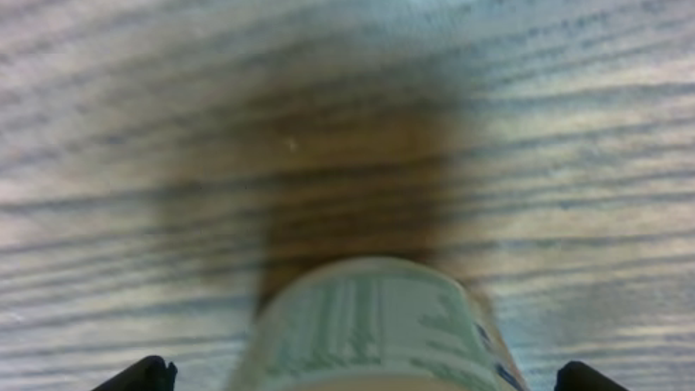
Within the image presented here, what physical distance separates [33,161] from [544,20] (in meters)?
0.12

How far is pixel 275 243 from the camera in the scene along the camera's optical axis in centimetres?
11.5

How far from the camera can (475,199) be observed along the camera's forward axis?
0.360 ft

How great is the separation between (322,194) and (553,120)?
0.187 ft

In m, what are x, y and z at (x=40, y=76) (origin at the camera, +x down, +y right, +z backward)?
(-0.027, -0.069, -0.108)

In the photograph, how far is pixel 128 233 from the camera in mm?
116

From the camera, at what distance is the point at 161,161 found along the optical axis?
0.11 m

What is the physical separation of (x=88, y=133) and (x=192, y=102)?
0.03m

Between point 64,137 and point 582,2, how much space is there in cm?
12.2

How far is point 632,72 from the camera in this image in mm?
101

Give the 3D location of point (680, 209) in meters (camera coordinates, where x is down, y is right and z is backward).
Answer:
(0.003, 0.083, -0.107)

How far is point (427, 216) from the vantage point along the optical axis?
0.365 feet

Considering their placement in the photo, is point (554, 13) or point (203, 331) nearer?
point (554, 13)

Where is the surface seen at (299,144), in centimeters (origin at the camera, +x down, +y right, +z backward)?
(-1.2, -1.1, -10.9)

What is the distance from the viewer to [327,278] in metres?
0.11

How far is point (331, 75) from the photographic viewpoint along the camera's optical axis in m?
0.10

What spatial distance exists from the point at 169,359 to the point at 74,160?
0.06 meters

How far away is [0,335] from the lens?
125mm

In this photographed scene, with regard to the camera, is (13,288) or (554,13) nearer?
(554,13)

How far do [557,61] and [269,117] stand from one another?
0.07 meters
